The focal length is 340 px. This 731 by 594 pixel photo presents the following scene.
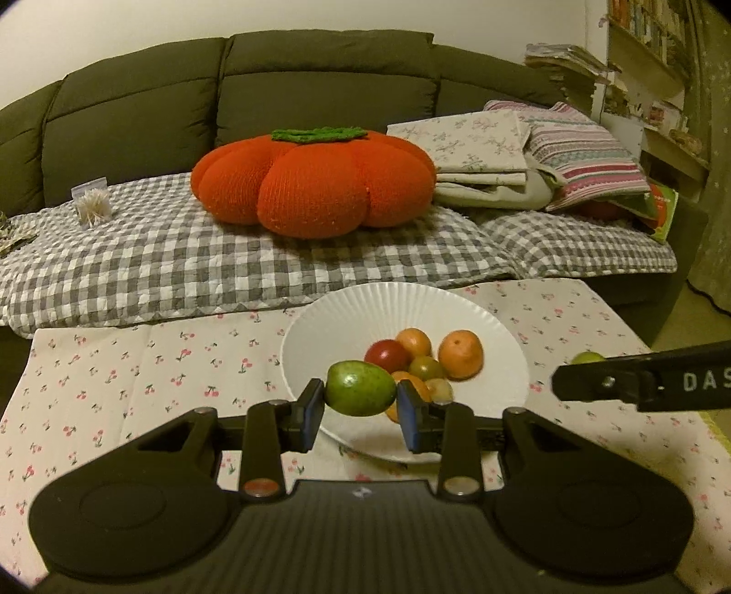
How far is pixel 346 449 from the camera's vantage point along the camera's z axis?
24.1 centimetres

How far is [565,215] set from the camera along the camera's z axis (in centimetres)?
58.0

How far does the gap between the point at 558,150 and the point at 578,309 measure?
14.93 inches

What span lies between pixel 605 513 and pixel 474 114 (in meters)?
0.774

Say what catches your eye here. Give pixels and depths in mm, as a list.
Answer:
- green fruit (360, 388): 140 mm
- orange cushion (315, 182): 353 mm
- white plate (319, 338): 303 mm

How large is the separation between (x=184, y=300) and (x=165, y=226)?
5.21 inches

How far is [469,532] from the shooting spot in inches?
1.83

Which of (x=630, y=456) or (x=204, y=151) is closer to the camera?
(x=630, y=456)

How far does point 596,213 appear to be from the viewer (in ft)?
1.999

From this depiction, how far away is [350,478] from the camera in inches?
8.70

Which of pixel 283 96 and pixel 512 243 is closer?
pixel 512 243

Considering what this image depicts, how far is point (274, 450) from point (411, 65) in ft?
3.178

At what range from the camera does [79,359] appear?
28.3 cm

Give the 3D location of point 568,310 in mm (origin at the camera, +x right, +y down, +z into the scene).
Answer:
(278, 4, 395)

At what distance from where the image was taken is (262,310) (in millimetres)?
368

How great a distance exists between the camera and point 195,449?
70 mm

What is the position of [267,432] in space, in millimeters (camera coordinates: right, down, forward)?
(-25, 33, 84)
